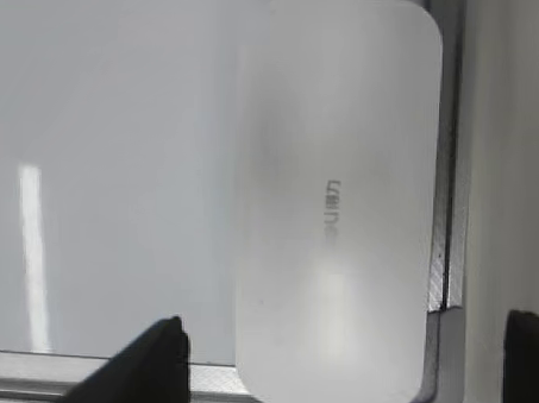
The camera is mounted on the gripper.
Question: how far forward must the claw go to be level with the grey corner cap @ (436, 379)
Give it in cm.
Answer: ~6.9 cm

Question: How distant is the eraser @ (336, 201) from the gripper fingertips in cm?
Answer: ~7.9 cm

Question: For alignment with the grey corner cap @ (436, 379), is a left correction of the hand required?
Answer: no

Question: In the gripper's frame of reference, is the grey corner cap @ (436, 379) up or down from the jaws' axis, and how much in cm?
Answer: down by 6.2 cm

